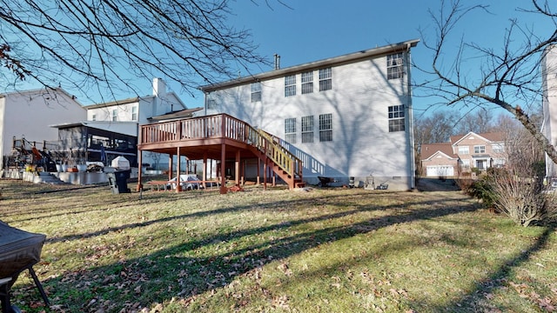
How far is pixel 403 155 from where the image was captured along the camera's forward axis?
11.4 m

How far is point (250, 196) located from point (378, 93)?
8101 millimetres

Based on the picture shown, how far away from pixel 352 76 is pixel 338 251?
1072 centimetres

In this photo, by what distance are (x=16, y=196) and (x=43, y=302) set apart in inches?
408

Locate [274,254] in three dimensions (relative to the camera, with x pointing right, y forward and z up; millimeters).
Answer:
(-64, 4055, -1608)

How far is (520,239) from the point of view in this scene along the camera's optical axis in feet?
15.6

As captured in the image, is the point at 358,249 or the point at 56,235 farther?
the point at 56,235

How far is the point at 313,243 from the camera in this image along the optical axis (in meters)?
4.46

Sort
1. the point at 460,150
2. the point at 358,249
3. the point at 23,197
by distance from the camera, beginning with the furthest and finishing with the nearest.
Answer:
the point at 460,150
the point at 23,197
the point at 358,249

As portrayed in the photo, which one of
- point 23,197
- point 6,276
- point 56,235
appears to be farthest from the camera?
point 23,197

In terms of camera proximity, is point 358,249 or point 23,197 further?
point 23,197

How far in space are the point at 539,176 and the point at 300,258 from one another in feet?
18.6

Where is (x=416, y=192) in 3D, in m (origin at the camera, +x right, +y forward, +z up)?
(6.13, 10.97, -1.60)

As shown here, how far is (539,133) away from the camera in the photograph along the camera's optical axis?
3775mm

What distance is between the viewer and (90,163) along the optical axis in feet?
56.9

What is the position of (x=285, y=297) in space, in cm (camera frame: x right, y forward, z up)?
(8, 293, -168)

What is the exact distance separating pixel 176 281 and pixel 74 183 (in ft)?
51.7

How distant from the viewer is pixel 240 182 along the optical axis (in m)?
13.6

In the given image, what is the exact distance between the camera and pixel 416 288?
10.1ft

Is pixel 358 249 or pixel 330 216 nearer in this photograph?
pixel 358 249

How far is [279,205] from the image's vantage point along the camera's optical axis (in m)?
7.15

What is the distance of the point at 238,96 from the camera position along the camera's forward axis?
1566cm

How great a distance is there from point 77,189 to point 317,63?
44.3 ft
